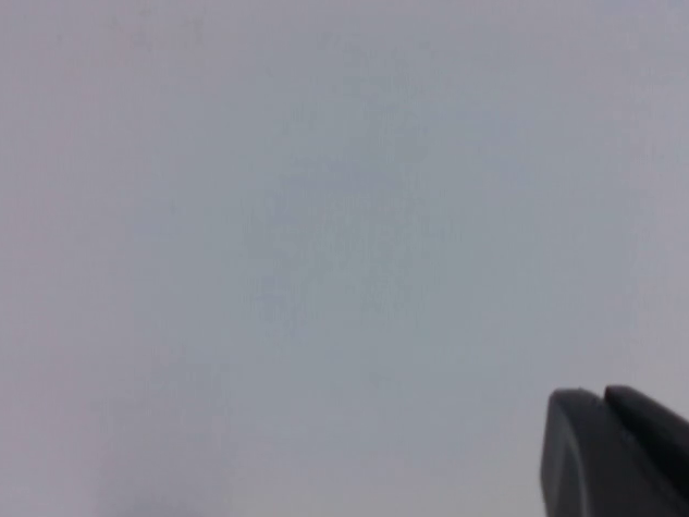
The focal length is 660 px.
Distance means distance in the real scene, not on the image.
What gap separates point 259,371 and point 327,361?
0.06m

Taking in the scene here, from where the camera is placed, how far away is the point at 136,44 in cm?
48.8

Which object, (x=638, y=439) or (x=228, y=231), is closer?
(x=638, y=439)

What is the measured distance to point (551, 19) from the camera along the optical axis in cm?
47.1

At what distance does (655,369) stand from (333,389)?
9.78 inches

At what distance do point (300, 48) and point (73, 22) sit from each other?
0.17m

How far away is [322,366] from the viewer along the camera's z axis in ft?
1.72

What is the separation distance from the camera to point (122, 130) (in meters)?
0.50

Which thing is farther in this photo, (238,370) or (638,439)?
(238,370)

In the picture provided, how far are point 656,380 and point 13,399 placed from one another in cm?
51.2

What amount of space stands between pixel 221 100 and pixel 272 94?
3.8cm

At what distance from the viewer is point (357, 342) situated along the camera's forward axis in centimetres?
51.9

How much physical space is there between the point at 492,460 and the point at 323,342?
0.17m

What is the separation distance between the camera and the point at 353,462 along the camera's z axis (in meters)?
0.54

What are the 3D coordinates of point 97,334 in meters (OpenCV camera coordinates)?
(-0.198, 0.061, 0.530)

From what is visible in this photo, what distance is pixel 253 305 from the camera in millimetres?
519

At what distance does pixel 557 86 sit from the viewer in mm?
480

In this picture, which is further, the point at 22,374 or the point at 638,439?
the point at 22,374

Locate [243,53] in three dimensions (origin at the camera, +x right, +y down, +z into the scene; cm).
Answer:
(-7.3, -14.9, 48.5)

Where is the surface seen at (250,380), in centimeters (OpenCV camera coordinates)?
(-7.5, 9.8, 52.9)

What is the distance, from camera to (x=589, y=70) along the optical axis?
1.563ft
